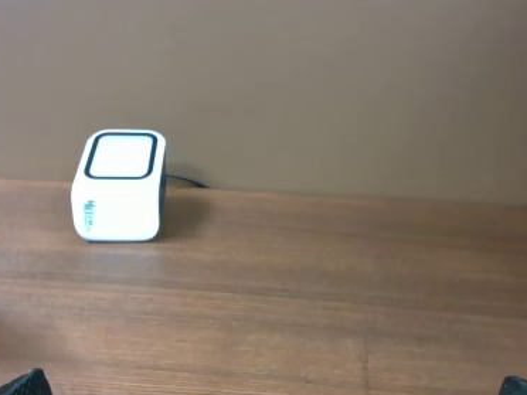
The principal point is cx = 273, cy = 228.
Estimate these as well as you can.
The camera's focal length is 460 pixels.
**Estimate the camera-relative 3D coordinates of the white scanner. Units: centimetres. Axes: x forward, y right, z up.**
(48.0, -16.2, 4.9)

